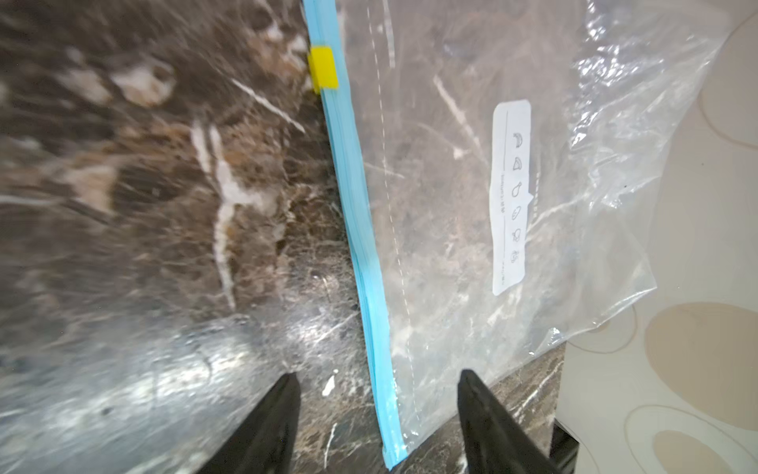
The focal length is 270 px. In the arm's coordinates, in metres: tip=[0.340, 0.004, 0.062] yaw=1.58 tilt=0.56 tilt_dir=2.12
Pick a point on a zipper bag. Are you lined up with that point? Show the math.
Zipper bag: at (451, 184)
Going straight down, the gripper lands at: (332, 321)
Gap right in the image ~ 0.076 m
Gap up in the image ~ 0.065 m
Image right, in the arm's axes = (cos(yaw), sin(yaw)) = (cos(1.58), sin(1.58)) = (-0.009, 1.000)
Image up, in the arm's axes = (-sin(yaw), cos(yaw)) = (-1.000, -0.009)
Move = gap right * image right + gap up * image up = 0.076 * (-0.009, 1.000) + 0.065 * (-1.000, -0.009) = (-0.066, 0.075) m
Target = tip + move = (0.340, 0.004) + (-0.066, 0.075) = (0.274, 0.079) m
Length of the move = sqrt((-0.066)**2 + 0.075**2) = 0.100 m
Lined up (within 0.02 m)? 0.100 >= 0.02, so no
